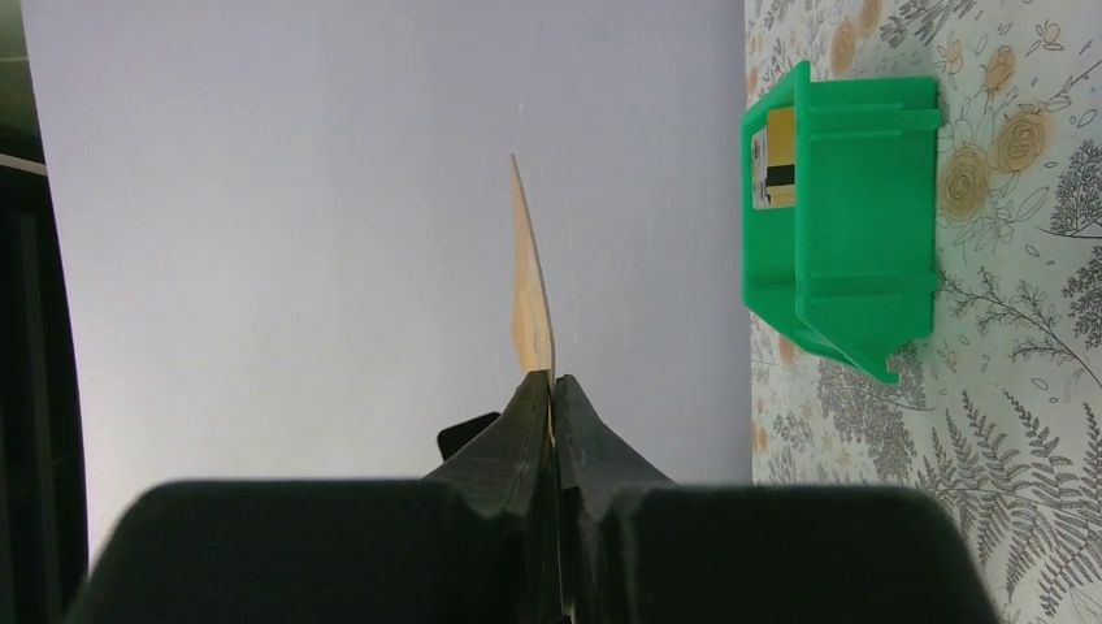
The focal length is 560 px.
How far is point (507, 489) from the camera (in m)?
0.074
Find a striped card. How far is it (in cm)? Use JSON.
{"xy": [776, 156], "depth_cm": 35.8}
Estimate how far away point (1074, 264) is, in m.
0.229
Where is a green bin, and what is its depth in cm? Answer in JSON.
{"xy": [846, 235], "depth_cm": 31.1}
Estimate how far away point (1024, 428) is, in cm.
25.7
